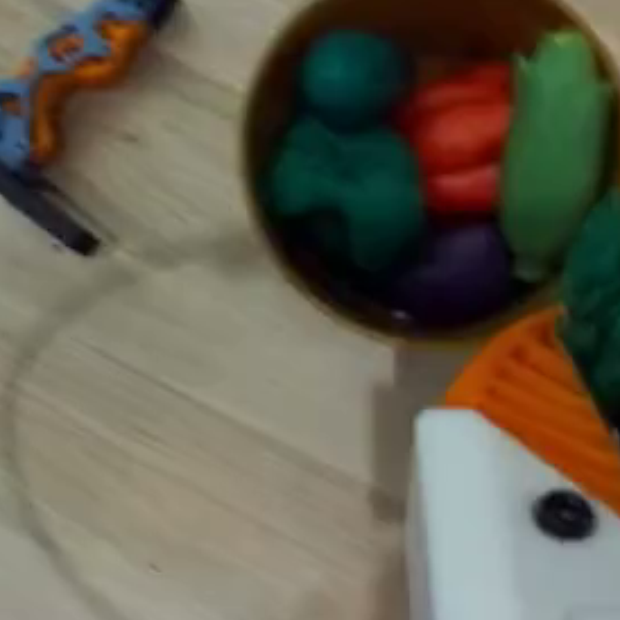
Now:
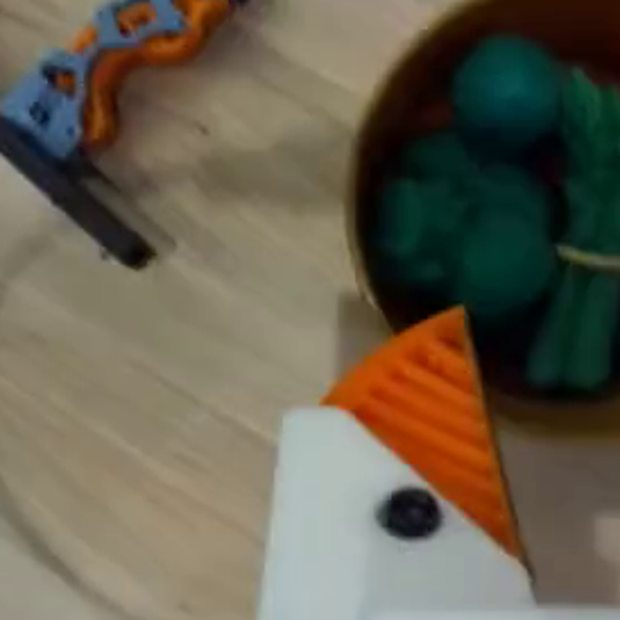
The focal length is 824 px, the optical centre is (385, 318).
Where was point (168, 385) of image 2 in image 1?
[122, 362]
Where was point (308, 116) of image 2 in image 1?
[224, 122]
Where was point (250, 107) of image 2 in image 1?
[173, 119]
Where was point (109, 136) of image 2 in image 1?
[54, 149]
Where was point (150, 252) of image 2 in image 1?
[97, 243]
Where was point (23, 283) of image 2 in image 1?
out of view
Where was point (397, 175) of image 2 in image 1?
[287, 148]
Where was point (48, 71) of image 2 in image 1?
out of view
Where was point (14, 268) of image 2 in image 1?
out of view
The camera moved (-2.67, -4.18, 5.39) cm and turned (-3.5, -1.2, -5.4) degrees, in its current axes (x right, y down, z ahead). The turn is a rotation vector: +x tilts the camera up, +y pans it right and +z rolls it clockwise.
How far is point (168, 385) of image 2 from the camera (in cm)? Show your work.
Match in image 1: (122, 362)
Lens distortion: small
With the camera's turn undone = (122, 362) rotated by (3.5, 1.2, 5.4) degrees = (140, 288)
Parallax in y = 288 - 385 = -97 px
Pixels from centre = 288 - 318 = -30 px
Depth = (focal length × move down - pixels from centre × move ahead) / parallax = (824 × (-4.18) - (-30) × 5.39) / (-97) = (-3444.32 - (-161.7)) / (-97) = -3282.62 / (-97) = 33.8 cm
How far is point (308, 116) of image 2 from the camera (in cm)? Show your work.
Match in image 1: (224, 122)
Lens distortion: small
With the camera's turn undone = (224, 122) rotated by (3.5, 1.2, 5.4) degrees = (261, 55)
Parallax in y = 55 - 116 = -61 px
Pixels from centre = 55 - 318 = -263 px
Depth = (focal length × move down - pixels from centre × move ahead) / parallax = (824 × (-4.18) - (-263) × 5.39) / (-61) = (-3444.32 - (-1417.57)) / (-61) = -2026.75 / (-61) = 33.2 cm
